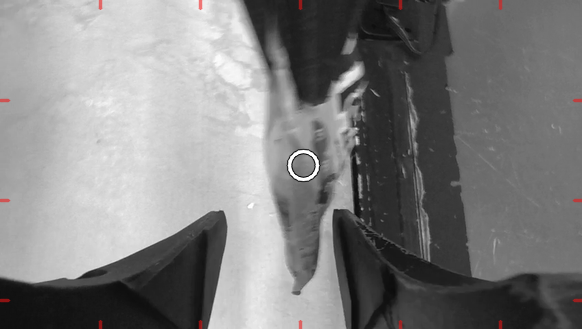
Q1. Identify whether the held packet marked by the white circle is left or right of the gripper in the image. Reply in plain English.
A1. Easy: right.

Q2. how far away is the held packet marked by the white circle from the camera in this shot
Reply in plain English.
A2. Close to 9.1 centimeters.

